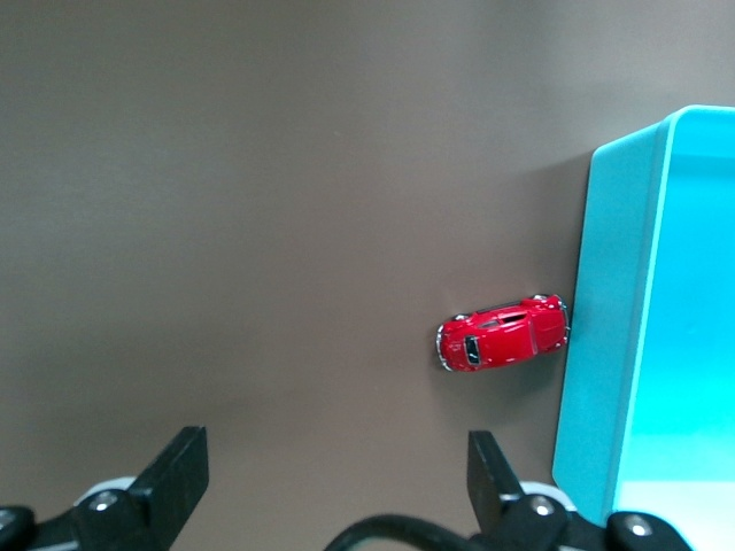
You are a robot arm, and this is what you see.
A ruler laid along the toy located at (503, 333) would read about 4 inches.
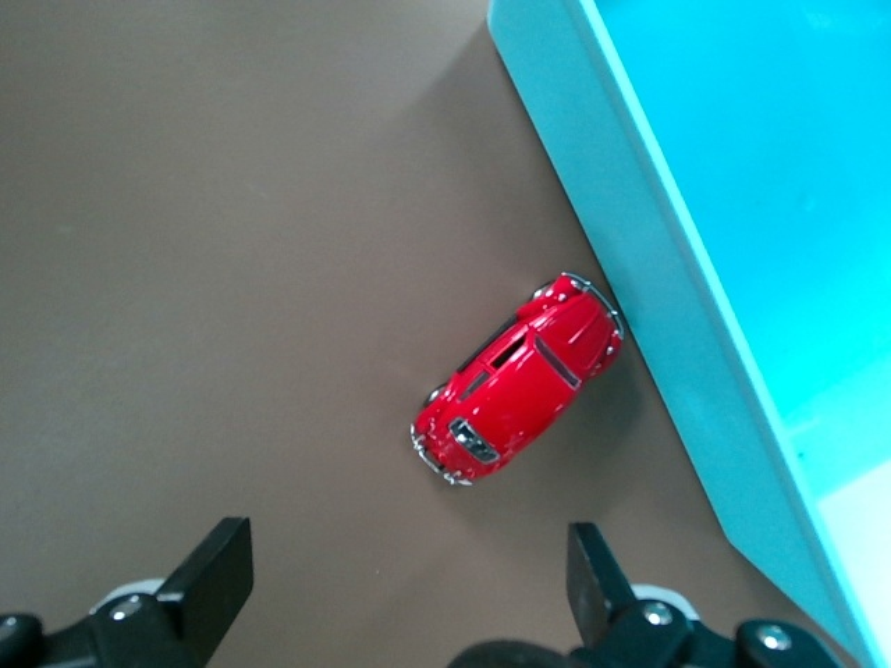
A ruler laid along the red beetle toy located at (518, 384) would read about 4 inches.
